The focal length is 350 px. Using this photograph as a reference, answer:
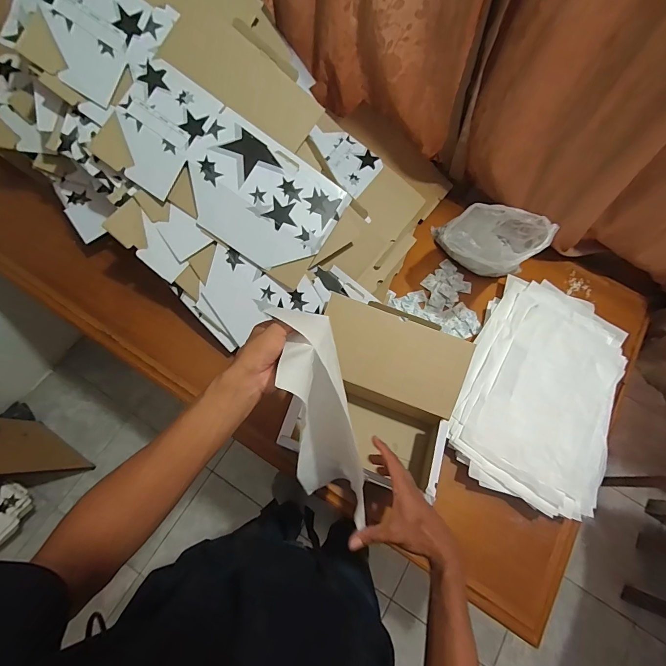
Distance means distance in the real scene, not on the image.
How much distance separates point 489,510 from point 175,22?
40.79 inches

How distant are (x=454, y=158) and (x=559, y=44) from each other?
0.269 metres

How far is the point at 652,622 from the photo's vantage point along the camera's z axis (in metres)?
1.157

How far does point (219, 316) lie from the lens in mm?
684

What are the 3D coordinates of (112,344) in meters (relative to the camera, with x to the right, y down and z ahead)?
(-0.469, 0.023, 0.748)

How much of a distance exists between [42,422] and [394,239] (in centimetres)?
147.2

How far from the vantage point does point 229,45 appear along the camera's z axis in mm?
621

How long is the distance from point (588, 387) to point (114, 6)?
110.8cm

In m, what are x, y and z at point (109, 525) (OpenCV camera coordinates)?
(-0.217, 0.187, 0.342)

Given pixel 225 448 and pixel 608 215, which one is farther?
pixel 225 448

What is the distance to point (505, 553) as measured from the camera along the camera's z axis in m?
0.647

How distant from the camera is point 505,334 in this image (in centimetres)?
75.8

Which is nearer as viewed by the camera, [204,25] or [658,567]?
[204,25]

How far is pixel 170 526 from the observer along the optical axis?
4.075ft

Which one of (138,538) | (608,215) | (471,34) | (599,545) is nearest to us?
(138,538)

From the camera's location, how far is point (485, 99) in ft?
2.124

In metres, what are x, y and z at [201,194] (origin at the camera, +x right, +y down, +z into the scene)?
(-0.234, -0.246, 0.625)

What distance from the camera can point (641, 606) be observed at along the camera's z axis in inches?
47.27

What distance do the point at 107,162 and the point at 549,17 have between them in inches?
28.35

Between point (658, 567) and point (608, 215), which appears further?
point (658, 567)

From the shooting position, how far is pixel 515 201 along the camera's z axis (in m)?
0.791

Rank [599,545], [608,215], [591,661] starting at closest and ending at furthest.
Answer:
[608,215] < [591,661] < [599,545]

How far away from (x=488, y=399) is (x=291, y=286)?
17.98 inches
